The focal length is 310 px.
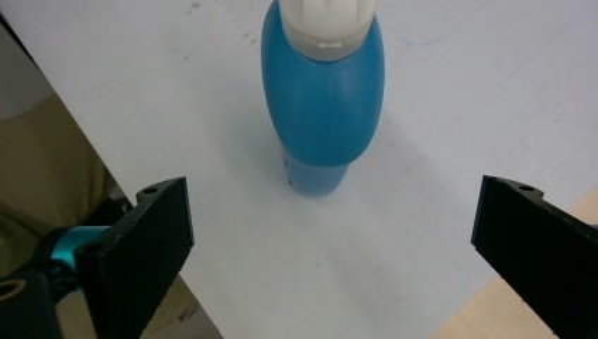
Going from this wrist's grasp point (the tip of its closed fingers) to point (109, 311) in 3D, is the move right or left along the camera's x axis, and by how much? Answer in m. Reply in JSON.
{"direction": "left", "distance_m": 0.046}

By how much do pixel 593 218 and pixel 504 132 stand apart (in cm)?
10.4

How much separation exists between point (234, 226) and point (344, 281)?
0.346ft

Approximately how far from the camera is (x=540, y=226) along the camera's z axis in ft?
0.244

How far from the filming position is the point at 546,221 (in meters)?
0.073

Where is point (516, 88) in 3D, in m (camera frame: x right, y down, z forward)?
(0.212, -0.079, 0.293)

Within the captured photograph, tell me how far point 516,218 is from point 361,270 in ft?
0.631

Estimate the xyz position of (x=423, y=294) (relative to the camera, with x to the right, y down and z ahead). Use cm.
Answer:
(10.6, 10.4, 25.6)

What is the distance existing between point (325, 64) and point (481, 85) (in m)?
0.251

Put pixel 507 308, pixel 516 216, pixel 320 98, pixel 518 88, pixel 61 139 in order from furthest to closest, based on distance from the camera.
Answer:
1. pixel 61 139
2. pixel 518 88
3. pixel 507 308
4. pixel 320 98
5. pixel 516 216

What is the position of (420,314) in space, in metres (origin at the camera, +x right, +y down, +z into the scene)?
(0.102, 0.119, 0.253)

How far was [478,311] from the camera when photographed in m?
0.254

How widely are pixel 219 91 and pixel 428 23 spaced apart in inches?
8.63

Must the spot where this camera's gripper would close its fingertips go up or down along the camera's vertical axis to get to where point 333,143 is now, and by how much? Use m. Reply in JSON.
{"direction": "up", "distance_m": 0.019}

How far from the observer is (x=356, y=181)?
0.276 meters

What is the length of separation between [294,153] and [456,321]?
8.74 inches

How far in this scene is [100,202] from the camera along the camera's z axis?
0.471 meters

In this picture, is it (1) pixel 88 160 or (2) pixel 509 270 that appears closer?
(2) pixel 509 270

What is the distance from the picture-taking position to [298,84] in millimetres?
116

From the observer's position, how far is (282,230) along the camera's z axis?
0.878 ft

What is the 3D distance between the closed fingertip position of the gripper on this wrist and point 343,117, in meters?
0.031

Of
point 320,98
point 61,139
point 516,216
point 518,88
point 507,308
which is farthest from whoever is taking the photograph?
point 61,139

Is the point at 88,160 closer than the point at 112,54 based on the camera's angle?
No

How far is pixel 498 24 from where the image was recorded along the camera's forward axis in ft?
1.002

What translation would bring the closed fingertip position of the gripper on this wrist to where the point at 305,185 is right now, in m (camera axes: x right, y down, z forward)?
(-0.003, 0.003, 0.119)

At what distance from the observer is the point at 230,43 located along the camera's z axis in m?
0.304

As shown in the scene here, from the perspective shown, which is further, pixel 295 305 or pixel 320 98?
pixel 295 305
